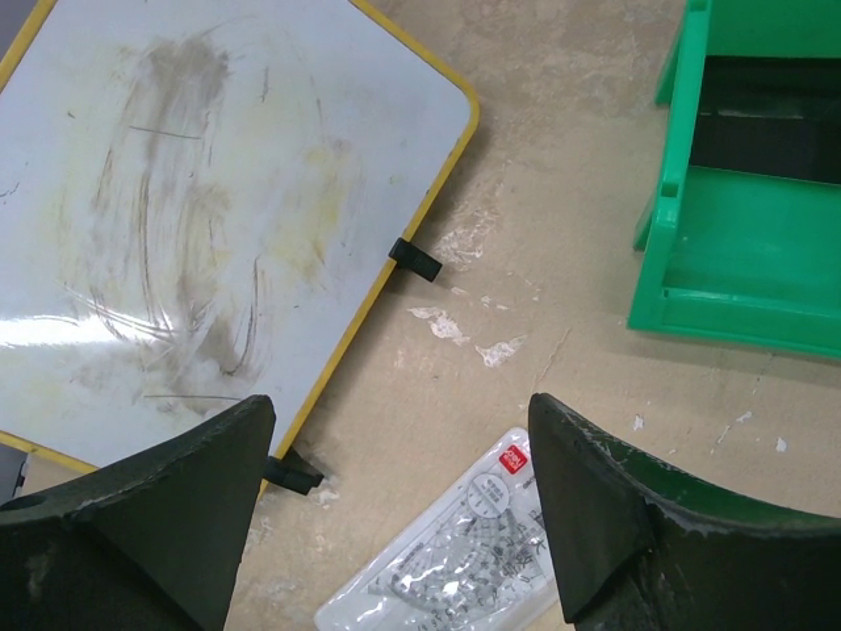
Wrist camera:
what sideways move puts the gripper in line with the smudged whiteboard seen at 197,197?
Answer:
11.3cm left
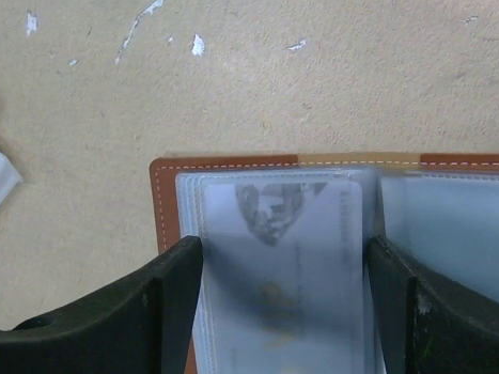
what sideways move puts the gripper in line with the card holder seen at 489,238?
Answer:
6.5cm right
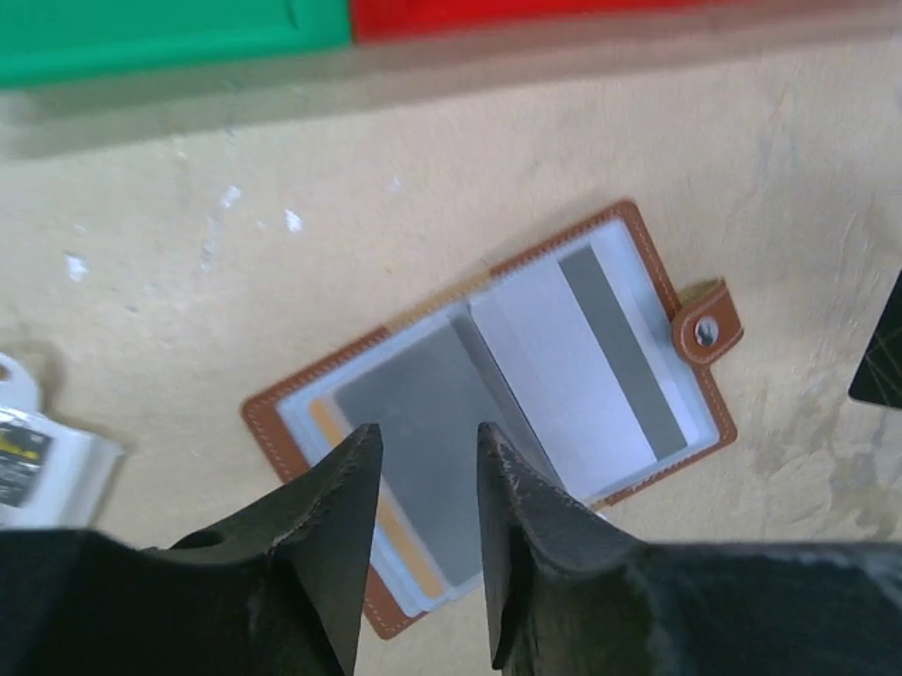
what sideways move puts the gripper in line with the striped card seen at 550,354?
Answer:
4.3cm right
